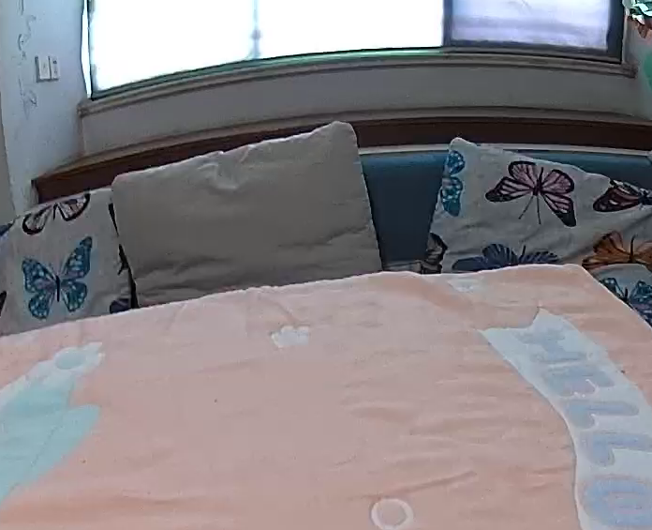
Find the real distance, not the image one, between the spot at (270,186) and the spot at (325,420). [m]
0.93 m
How far away does the spot at (552,219) sit from the point where this was shot, in m?
1.25 m
At what distance from the camera does the spot at (325,420) appear, in m?
0.42 m
I'd like the distance from the camera to the spot at (270,186). [m]
1.29 m
Let me know the depth of the spot at (377,270). [m]
1.34 m
